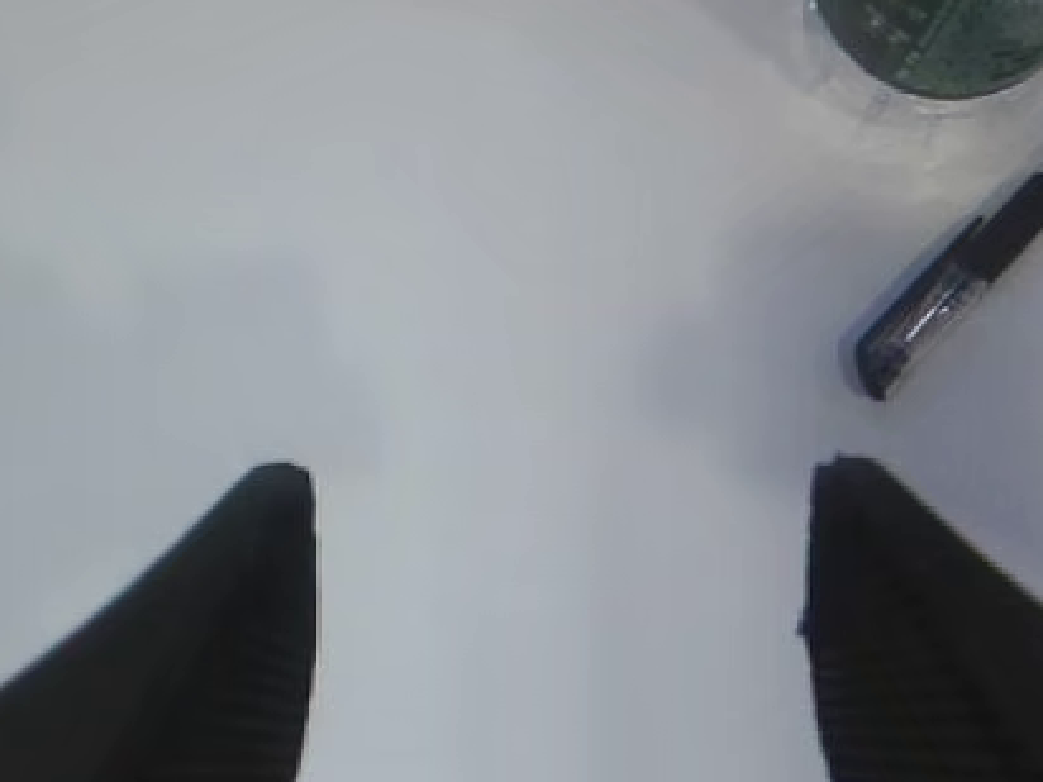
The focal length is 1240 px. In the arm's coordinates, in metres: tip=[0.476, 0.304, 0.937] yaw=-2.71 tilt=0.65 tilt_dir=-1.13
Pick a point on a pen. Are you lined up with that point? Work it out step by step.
Pen: pixel (988, 244)
Going straight down, the gripper lands at: (554, 570)
Error right in the image: about 0.102 m
Error up in the image: about 0.075 m
Image right, in the arm's axes = (cos(yaw), sin(yaw)) = (cos(-2.71), sin(-2.71)) = (-0.908, -0.418)
Image up, in the arm's axes = (-sin(yaw), cos(yaw)) = (0.418, -0.908)
Move = error right * image right + error up * image up = 0.102 * (-0.908, -0.418) + 0.075 * (0.418, -0.908) = (-0.061, -0.111) m
Goal = tip + move = (0.476, 0.304) + (-0.061, -0.111) = (0.415, 0.193) m
Length of the move = sqrt((-0.061)^2 + (-0.111)^2) = 0.127 m
Lined up (within 0.02 m)? 0.127 >= 0.02, so no
